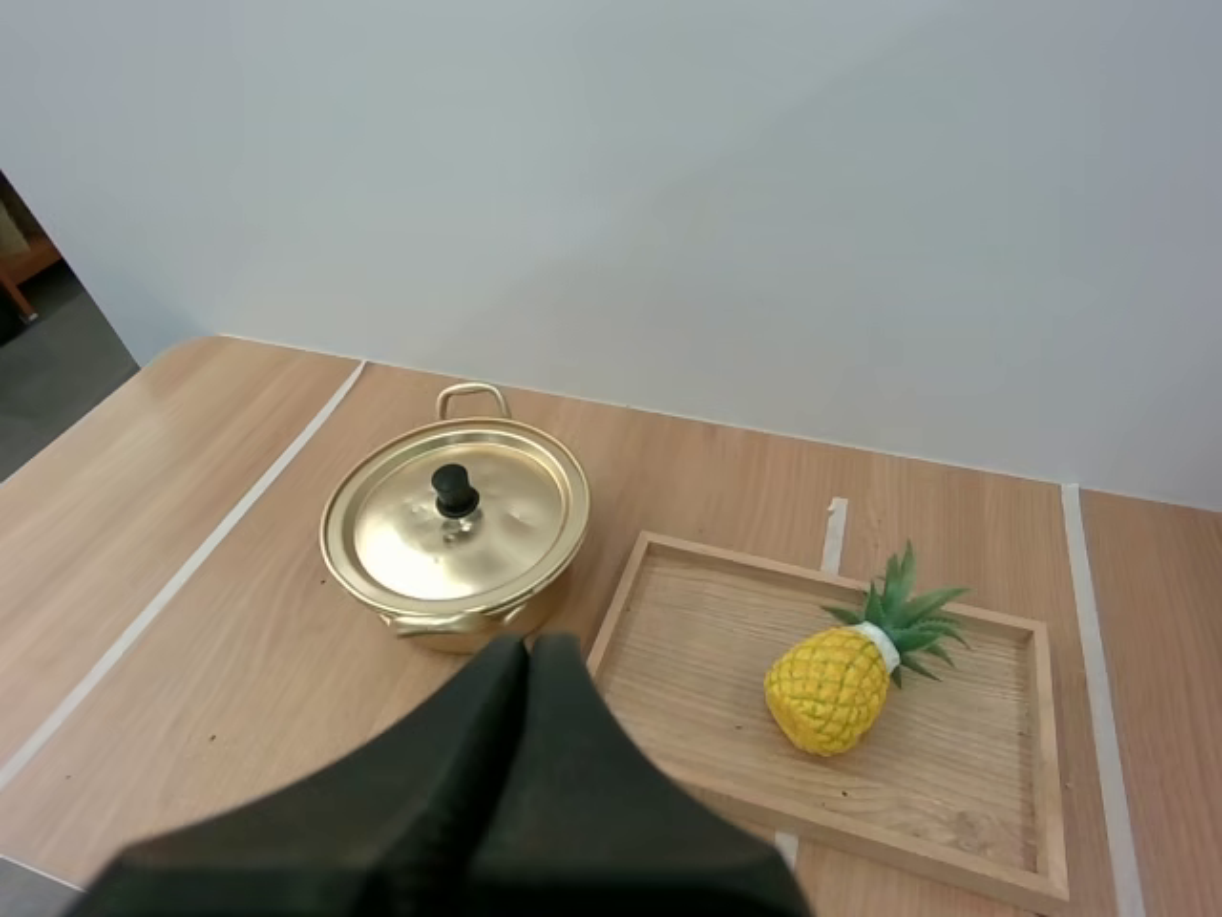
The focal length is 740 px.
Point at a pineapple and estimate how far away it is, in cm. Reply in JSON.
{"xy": [825, 688], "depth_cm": 38.1}
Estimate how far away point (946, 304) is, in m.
0.487
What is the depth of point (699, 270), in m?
0.527
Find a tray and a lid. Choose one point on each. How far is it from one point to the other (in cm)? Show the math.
Tray: at (948, 791), depth ≈ 39.5 cm
Lid: at (464, 514), depth ≈ 46.4 cm
Offset across the image ≈ 31.0 cm
Depth offset = 46.4 − 39.5 = 6.9 cm
Distance = √(offset across the image² + depth offset²) = √(31.0² + 6.9²) = 31.8 cm
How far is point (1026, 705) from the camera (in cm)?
42.7
